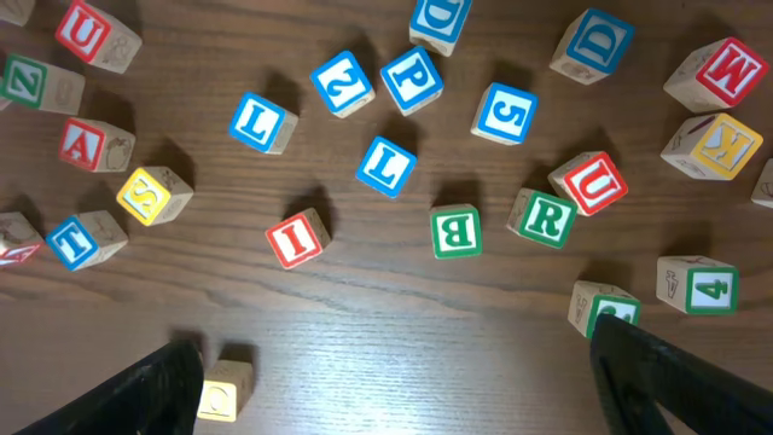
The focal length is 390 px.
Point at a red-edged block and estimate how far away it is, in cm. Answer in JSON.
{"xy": [586, 180], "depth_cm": 24.0}
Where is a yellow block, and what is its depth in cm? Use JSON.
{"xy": [728, 145], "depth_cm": 23.0}
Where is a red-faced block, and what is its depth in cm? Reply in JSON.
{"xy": [298, 237], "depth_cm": 25.9}
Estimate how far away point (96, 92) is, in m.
0.289
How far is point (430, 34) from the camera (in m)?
0.237
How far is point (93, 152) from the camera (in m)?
0.263
